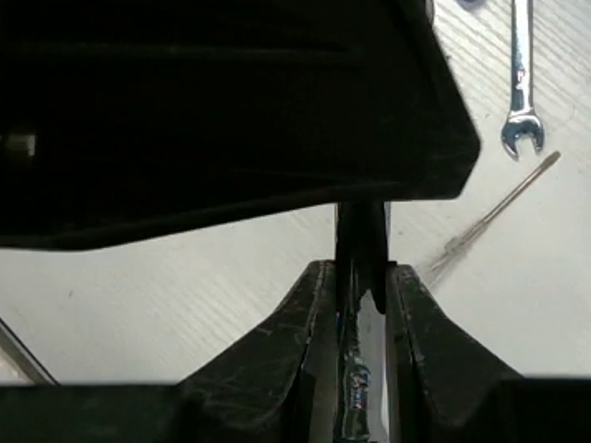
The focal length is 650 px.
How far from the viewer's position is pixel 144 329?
37.1 cm

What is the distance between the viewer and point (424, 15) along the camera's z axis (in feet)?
0.297

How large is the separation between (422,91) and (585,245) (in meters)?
0.241

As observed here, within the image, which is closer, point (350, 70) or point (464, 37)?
point (350, 70)

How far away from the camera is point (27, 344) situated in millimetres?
394

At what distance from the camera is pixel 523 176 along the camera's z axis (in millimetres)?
314

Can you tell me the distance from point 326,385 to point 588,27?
27.1 centimetres

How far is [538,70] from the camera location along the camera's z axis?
31.3 centimetres

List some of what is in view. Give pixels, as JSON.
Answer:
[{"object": "thin wrench", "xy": [358, 392]}]

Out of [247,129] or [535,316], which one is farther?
[535,316]

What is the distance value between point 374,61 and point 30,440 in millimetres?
71

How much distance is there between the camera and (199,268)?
36.3 cm

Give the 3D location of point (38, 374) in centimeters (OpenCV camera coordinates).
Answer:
(-14.5, 8.7, 39.1)

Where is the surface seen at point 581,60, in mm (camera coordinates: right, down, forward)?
(142, -80, 307)

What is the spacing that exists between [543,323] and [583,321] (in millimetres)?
19

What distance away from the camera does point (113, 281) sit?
379 mm

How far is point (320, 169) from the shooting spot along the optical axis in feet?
0.326

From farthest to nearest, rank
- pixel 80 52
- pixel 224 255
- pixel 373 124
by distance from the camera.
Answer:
pixel 224 255, pixel 373 124, pixel 80 52
